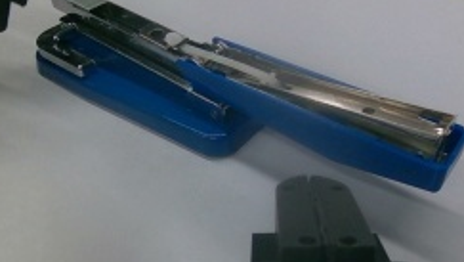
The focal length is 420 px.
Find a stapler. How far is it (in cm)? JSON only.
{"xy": [203, 92], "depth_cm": 17.5}
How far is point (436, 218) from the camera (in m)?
0.155
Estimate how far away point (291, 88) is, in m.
0.155
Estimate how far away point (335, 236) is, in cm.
7.3
